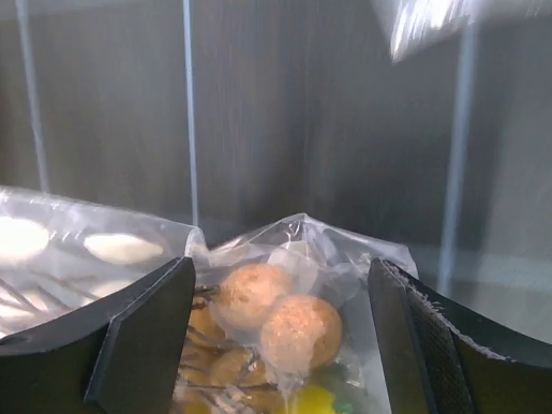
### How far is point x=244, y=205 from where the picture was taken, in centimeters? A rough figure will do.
Somewhere near 18 cm.

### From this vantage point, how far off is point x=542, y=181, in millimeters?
129 mm from the camera.

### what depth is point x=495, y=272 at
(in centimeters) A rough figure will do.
Point x=495, y=272 sits about 14 cm away.

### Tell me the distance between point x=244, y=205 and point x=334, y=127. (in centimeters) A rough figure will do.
Roughly 5 cm.

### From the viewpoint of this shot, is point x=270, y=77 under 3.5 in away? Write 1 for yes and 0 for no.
0

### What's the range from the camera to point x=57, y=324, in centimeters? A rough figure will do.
Maybe 8 cm.

